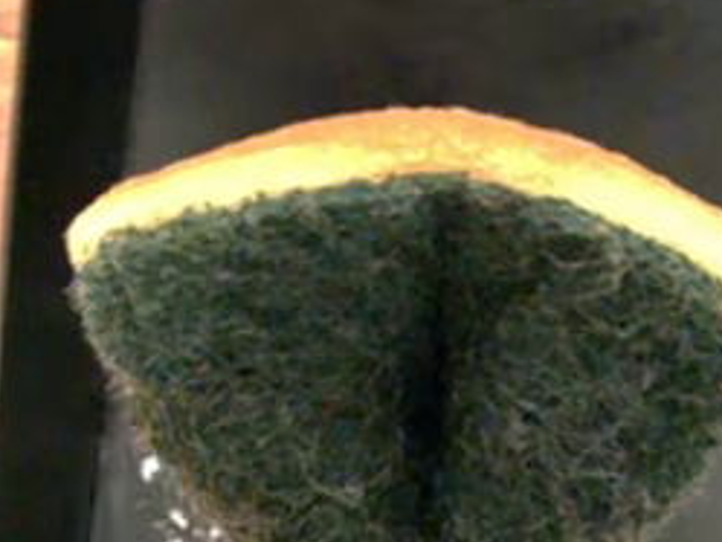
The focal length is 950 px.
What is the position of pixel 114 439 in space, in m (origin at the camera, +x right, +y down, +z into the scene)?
(-0.049, 0.033, 0.195)

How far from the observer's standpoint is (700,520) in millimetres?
194

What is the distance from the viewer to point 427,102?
0.623 ft

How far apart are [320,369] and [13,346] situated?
94mm

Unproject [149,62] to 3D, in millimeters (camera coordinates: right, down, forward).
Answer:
(-42, -42, 190)

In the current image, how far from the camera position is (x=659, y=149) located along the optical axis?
18.9cm

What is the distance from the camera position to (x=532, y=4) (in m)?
0.188

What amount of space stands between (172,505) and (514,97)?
0.108 meters

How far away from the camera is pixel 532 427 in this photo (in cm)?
8.0

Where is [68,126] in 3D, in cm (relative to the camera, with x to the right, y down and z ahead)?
(-5.1, -2.6, 16.7)

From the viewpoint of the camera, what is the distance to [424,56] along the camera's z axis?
18.9cm

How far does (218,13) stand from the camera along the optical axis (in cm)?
18.9

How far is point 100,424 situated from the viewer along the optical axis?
194 mm

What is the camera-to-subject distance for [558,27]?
188 millimetres
